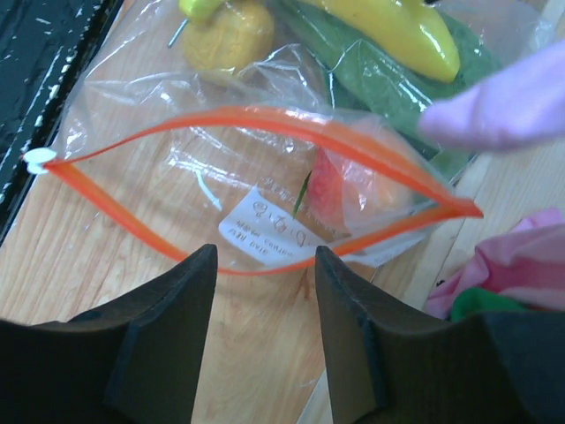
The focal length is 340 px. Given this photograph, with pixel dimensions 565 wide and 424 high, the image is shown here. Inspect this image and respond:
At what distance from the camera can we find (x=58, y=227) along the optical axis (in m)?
0.232

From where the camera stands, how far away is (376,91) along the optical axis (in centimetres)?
20.9

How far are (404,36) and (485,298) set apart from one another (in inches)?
6.19

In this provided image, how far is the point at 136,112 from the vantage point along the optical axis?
0.243 metres

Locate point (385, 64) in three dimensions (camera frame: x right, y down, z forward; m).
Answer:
(0.063, -0.087, 0.203)

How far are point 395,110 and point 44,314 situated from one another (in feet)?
0.863

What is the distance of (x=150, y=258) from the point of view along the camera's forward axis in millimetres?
240

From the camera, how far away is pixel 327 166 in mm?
208

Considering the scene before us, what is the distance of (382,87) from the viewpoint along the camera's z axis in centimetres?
20.7

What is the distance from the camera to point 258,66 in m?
0.216

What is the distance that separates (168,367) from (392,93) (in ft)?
0.624

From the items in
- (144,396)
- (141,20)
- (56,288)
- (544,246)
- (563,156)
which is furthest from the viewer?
(563,156)

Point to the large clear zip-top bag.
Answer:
[141, 89]

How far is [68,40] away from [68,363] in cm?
26.9

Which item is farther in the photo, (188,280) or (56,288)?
(56,288)

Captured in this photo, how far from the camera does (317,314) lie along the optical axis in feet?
0.846

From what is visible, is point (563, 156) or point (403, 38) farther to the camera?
point (563, 156)

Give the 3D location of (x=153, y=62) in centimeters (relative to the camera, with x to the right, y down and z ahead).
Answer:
(-9.3, -10.8, 24.9)
